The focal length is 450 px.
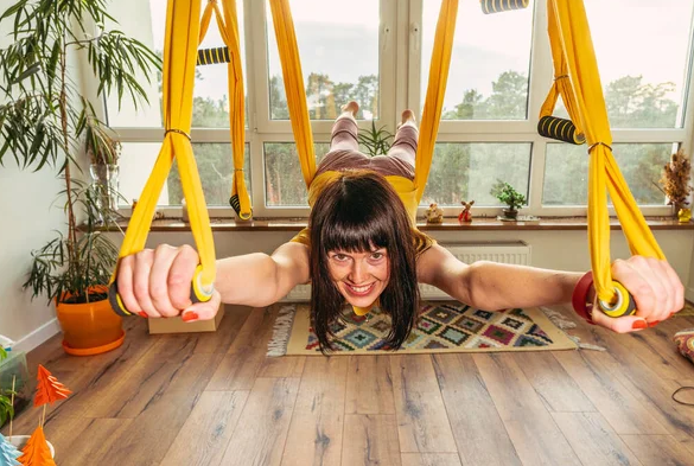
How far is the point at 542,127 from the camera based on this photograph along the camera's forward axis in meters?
1.28

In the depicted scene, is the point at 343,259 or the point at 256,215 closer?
the point at 343,259

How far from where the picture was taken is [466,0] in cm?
289

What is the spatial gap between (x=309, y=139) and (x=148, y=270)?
1.12 m

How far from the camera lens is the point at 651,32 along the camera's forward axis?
2.95 metres

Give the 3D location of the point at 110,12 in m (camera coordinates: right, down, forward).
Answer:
(-1.51, -1.41, 2.90)

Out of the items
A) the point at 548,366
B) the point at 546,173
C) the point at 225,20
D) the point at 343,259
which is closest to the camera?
the point at 343,259

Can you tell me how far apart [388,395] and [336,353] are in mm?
451

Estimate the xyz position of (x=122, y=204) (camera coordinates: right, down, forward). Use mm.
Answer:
(-1590, -202, 3223)

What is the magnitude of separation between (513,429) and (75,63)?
3.22 m

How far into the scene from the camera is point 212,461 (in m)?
1.58

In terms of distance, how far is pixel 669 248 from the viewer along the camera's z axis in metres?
3.03

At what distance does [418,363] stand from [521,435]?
2.09 feet

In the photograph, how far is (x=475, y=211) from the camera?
319 centimetres

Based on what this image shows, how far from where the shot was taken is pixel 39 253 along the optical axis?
2.52 m

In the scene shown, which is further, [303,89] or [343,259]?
[303,89]

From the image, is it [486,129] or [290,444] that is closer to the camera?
[290,444]

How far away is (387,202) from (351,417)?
3.32 feet

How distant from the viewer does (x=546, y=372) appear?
2.15m

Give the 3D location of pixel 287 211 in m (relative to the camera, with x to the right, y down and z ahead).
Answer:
(-0.42, -0.15, 3.21)

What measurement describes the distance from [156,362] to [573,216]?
9.26 ft

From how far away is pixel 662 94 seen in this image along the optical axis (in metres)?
3.05

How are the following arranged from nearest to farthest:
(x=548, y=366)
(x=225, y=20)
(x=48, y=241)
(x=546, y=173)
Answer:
(x=225, y=20), (x=548, y=366), (x=48, y=241), (x=546, y=173)
